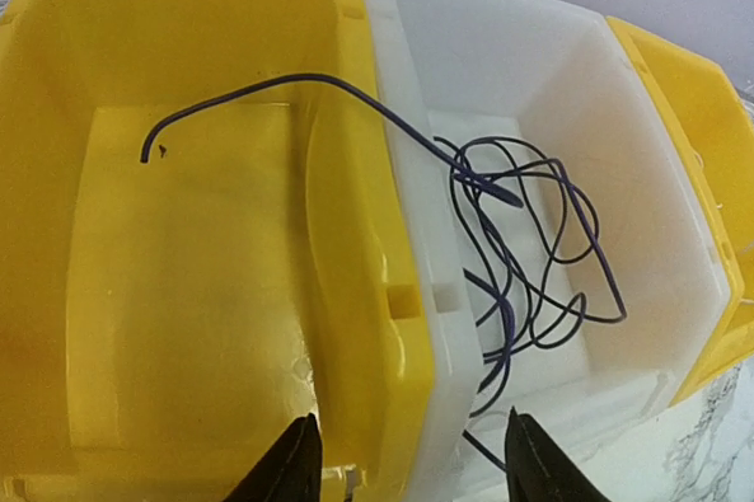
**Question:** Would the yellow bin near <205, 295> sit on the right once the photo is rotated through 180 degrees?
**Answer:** yes

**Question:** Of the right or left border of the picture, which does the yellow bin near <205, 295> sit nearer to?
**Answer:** left

